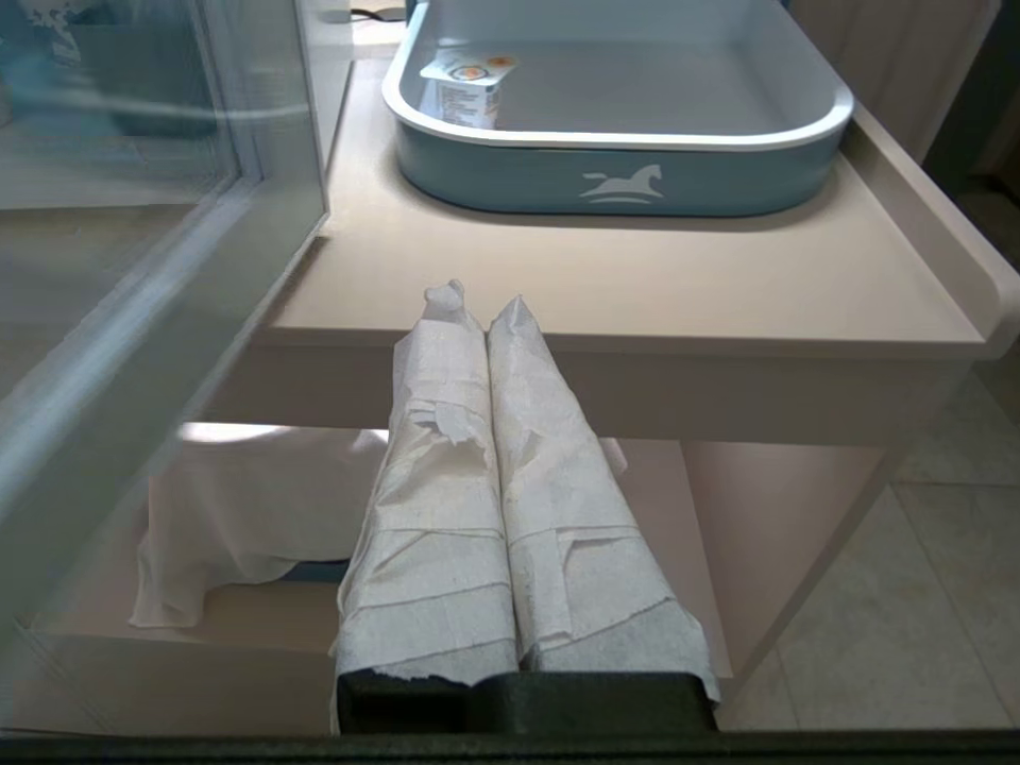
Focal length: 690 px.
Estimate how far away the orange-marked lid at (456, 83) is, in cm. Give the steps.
Actual span ≈ 5.9 cm
Opposite edges: (420, 75), (496, 93)
Span in pixels = √((496 - 420)² + (93 - 75)²) = 78 px
Depth = focal length × actual span / span in pixels = 690 × 5.9 / 78 = 52.2 cm
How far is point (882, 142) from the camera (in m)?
0.49
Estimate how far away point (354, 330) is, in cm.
41.5
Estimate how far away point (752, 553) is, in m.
0.70
